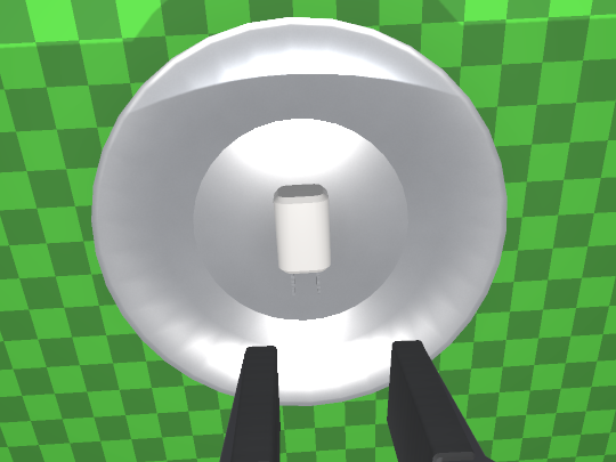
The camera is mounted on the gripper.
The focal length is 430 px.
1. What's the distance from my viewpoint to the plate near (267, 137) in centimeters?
20.5 cm
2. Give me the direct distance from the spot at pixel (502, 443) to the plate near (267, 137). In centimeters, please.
24.7 cm
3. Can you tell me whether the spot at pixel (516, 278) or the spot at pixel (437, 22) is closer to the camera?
The spot at pixel (437, 22)
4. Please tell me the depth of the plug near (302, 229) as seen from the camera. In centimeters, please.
19.5 cm
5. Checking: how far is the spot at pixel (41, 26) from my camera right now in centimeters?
18.8 cm
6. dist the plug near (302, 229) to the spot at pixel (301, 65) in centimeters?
7.1 cm
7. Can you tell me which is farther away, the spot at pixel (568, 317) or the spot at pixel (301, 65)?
The spot at pixel (568, 317)
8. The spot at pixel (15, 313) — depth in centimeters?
23.9 cm
